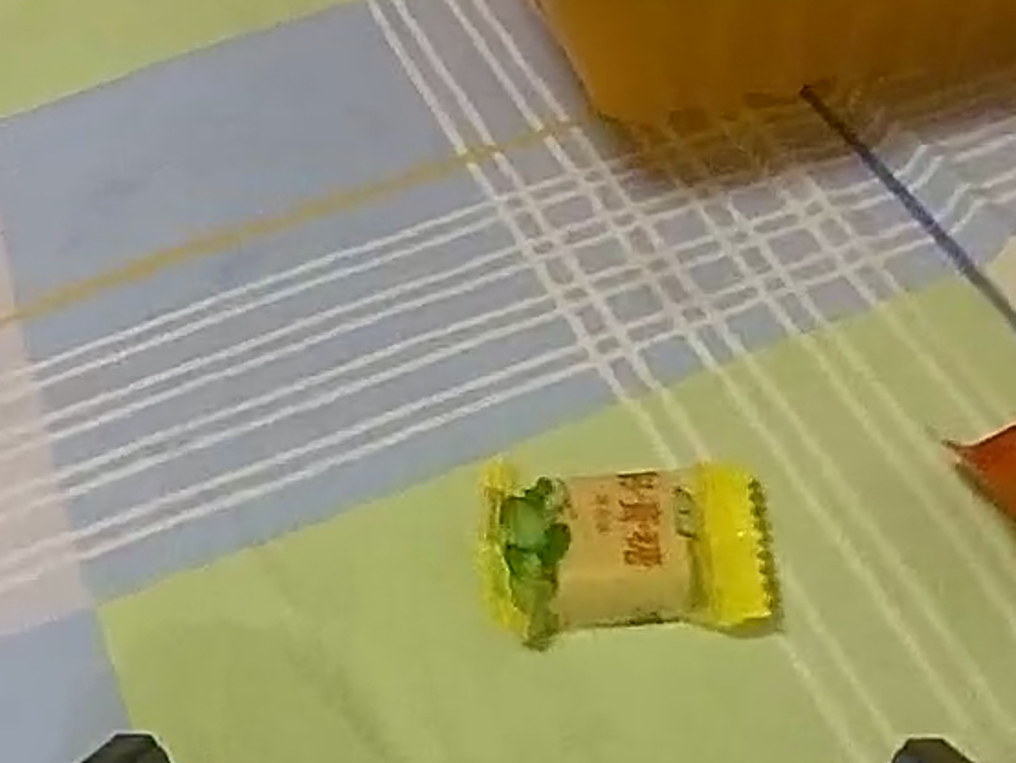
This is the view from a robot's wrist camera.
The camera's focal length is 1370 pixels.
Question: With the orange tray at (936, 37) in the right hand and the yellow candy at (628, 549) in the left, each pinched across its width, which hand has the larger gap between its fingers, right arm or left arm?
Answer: right arm

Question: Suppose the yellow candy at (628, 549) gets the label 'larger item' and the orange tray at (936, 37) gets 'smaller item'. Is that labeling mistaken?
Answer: yes

